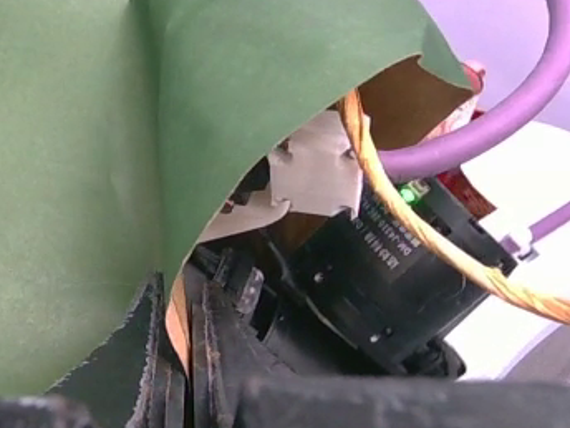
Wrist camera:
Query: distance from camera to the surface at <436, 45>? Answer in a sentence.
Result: The camera is separated from the surface at <436, 45> by 15.0 cm.
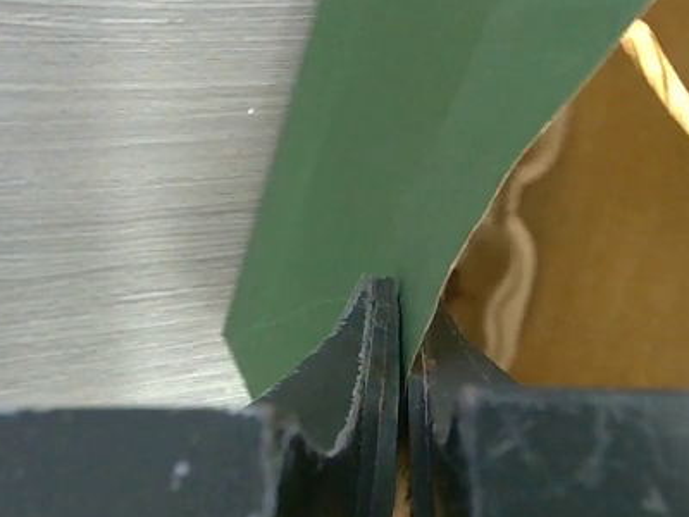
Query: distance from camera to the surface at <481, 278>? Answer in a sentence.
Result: The camera is separated from the surface at <481, 278> by 31.4 cm.
